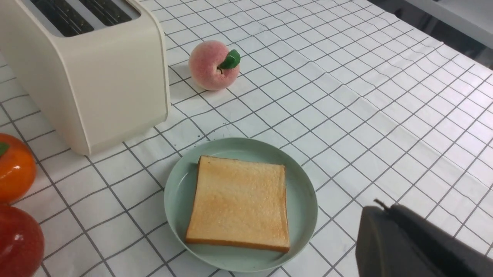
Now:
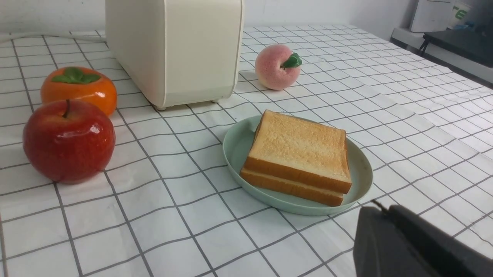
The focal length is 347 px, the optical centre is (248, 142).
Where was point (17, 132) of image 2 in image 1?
out of view
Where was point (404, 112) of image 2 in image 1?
[349, 95]
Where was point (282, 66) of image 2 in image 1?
[218, 68]
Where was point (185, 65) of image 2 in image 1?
[106, 113]
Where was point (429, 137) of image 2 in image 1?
[372, 127]
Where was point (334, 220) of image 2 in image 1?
[283, 268]
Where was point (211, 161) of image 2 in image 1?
[154, 219]
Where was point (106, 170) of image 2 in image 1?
[40, 261]
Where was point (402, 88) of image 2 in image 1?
[347, 57]
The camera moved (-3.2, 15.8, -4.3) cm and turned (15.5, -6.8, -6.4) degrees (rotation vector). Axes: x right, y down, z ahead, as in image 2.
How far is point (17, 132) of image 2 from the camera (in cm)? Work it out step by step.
In image 1: out of view, so can't triangulate
Depth ~ 39.3 cm
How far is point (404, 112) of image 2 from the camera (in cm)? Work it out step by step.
In image 1: (349, 95)
Lens distortion: small
Corrected for the turn = (349, 95) rotated by (-15.5, 6.8, 6.4) degrees = (396, 204)
Shift in y = 204 - 112 = 92 px
Pixels from centre = 204 - 142 = 62 px
Depth = (focal length * move down - pixels from centre * move ahead) / shift = (347 * 15.8 - 62 * (-4.3)) / 92 = (5482.6 - (-266.6)) / 92 = 5749.2 / 92 = 62.5 cm
